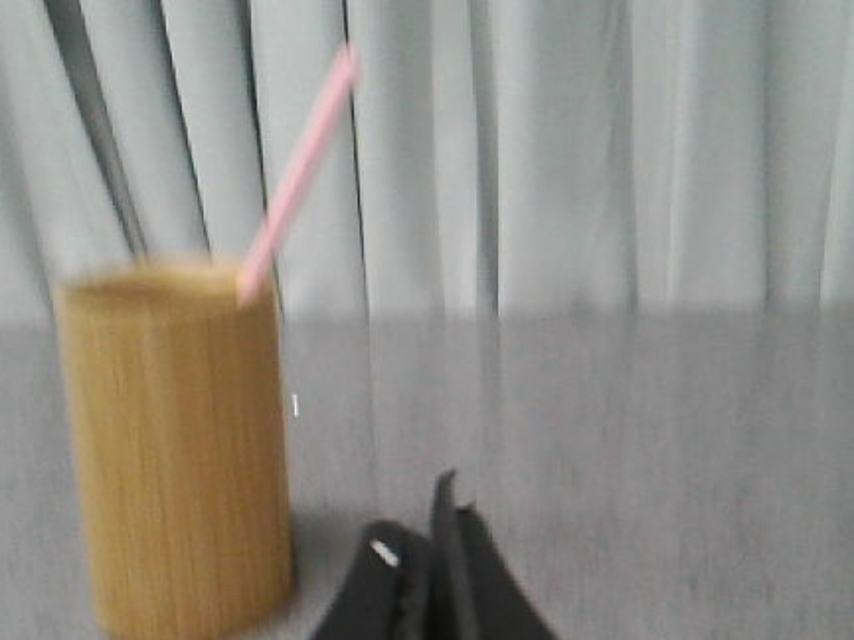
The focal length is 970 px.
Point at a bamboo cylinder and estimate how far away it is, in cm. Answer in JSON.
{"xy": [172, 368], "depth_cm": 34.3}
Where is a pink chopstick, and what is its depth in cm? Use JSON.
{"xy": [331, 99], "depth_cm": 34.0}
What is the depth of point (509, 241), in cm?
77.8
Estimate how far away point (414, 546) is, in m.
0.104
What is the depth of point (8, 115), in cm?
77.2
